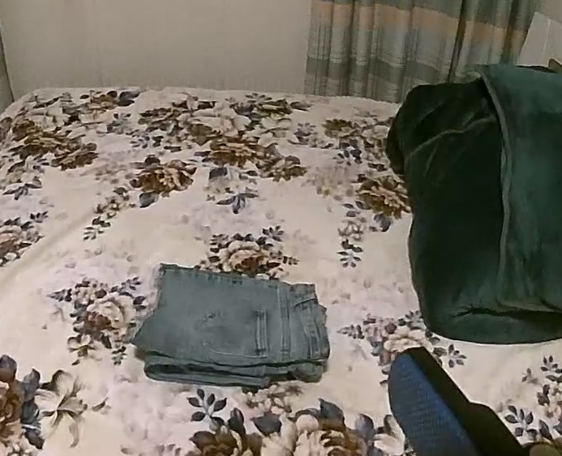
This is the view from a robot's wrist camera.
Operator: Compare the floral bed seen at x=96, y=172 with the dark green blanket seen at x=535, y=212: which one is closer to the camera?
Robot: The dark green blanket is nearer the lens.
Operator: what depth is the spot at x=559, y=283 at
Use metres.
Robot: Looks like 0.921 m.
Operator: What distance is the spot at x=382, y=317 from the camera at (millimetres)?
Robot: Roughly 1052 mm.
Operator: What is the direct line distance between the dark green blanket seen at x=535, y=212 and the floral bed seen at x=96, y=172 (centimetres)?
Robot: It's about 115.7 cm.
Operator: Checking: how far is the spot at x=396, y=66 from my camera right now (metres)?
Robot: Maybe 1.957 m.
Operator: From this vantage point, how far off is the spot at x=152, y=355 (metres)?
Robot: 0.843 m from the camera.
